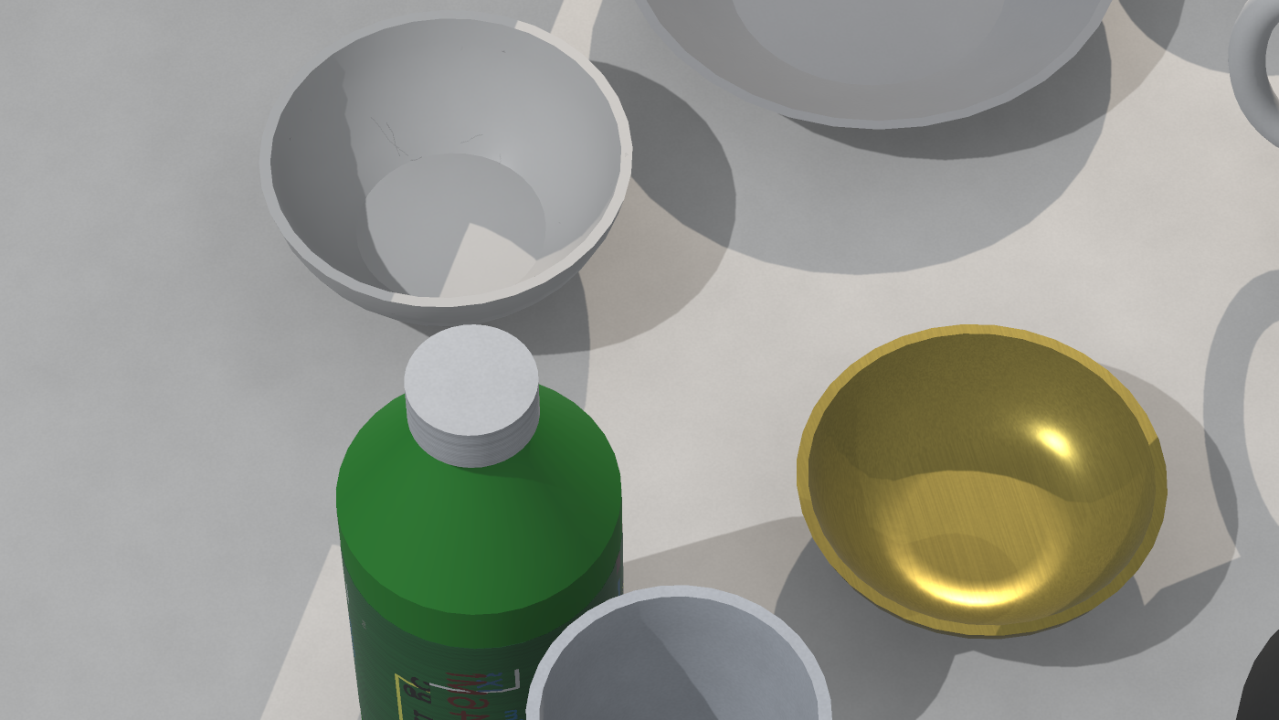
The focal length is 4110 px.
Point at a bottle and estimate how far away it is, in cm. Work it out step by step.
Location: (472, 531)
Edge pixels: (338, 524), (621, 520)
Apparent size = sqrt((621 - 338)^2 + (524 - 520)^2) = 283 px
Physical size ≈ 6.5 cm
Depth = focal length * physical size / apparent size = 4110 * 6.5 / 283 = 94.4 cm
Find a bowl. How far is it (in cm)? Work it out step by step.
Location: (981, 481)
Edge pixels: (797, 481), (1166, 481)
Apparent size = 1166 - 797 = 369 px
Physical size ≈ 9.4 cm
Depth = focal length * physical size / apparent size = 4110 * 9.4 / 369 = 104.7 cm
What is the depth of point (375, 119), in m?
1.132
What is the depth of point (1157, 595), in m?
1.061
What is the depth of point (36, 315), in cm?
111.2
